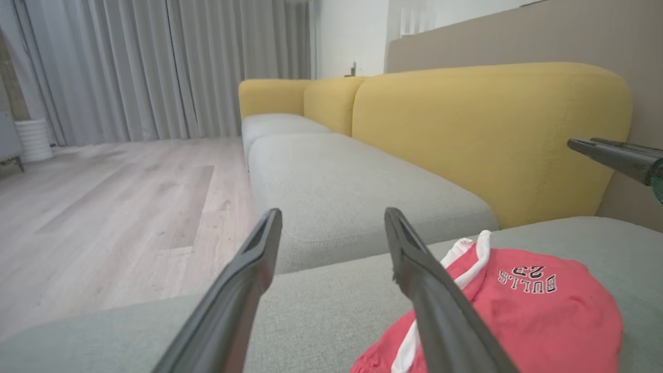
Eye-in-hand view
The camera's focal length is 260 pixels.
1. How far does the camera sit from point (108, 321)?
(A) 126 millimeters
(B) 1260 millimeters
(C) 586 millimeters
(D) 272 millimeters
D
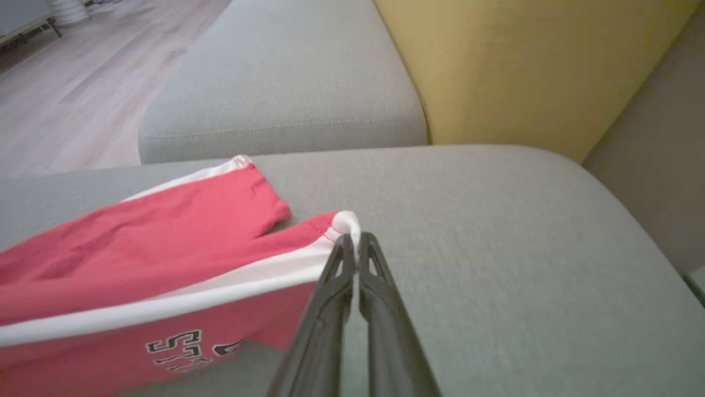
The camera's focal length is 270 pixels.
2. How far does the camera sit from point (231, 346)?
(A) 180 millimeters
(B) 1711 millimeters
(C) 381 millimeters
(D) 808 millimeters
A
